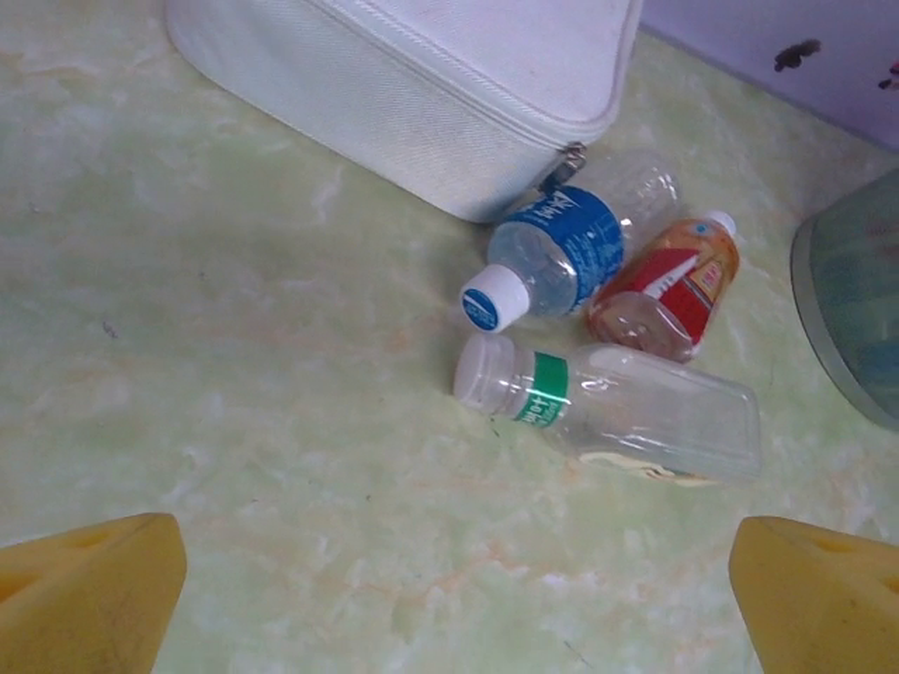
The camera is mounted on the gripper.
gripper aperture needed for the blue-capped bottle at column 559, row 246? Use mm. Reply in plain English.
Measured across, the blue-capped bottle at column 559, row 246 comes to 55 millimeters.
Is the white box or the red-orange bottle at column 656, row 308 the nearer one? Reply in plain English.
The white box and the red-orange bottle at column 656, row 308 differ in depth, and the closer of them is the white box.
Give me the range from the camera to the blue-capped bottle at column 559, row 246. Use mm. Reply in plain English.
From the viewpoint of this photo, the blue-capped bottle at column 559, row 246 is 278 millimeters away.
